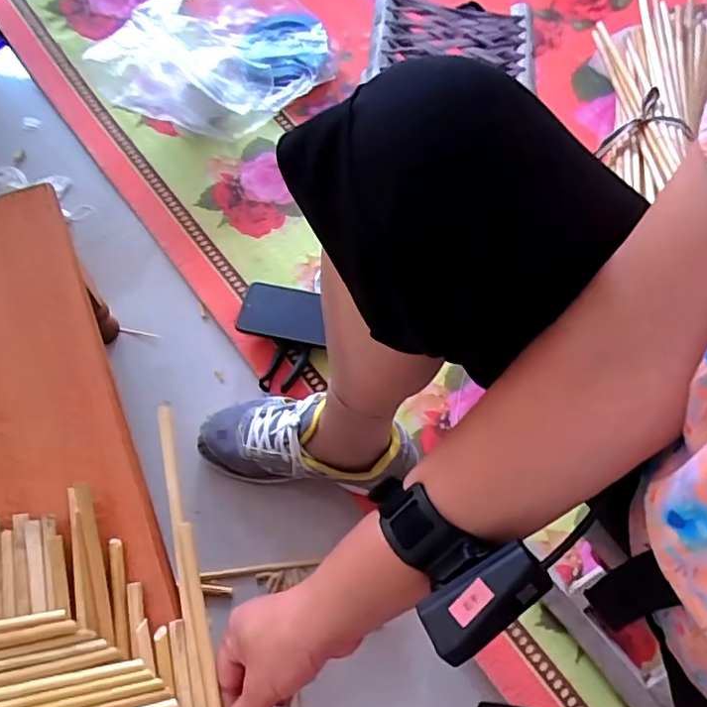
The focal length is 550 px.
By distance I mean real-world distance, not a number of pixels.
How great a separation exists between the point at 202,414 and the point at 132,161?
1.347ft

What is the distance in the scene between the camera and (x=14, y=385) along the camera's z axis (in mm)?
455

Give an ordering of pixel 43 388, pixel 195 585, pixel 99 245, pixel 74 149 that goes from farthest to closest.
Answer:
pixel 74 149
pixel 99 245
pixel 43 388
pixel 195 585

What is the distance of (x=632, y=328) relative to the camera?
0.835 feet

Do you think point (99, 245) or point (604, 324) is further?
point (99, 245)

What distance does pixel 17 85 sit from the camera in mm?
869

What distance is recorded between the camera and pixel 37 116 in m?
0.848

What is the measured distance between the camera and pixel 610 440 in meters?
0.280

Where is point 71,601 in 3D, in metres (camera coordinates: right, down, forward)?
(-0.189, 0.167, 0.375)

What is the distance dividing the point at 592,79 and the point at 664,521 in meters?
0.899

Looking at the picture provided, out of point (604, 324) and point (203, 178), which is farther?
point (203, 178)

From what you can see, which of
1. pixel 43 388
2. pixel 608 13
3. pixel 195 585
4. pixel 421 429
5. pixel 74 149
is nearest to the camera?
pixel 195 585

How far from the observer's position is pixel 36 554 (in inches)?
15.29

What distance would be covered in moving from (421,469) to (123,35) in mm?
719

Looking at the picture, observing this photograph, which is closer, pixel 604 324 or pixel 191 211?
pixel 604 324

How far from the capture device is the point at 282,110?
82.0 cm

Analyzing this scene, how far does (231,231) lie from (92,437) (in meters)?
0.405

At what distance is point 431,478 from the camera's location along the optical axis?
0.314 m

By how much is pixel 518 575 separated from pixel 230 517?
0.441m

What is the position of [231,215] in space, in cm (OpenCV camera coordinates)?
(-17.2, -19.4, 78.7)

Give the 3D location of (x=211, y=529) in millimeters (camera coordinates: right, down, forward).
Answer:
(-165, 204, 646)

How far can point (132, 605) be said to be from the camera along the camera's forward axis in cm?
38.1

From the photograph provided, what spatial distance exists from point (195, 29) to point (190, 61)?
0.240ft
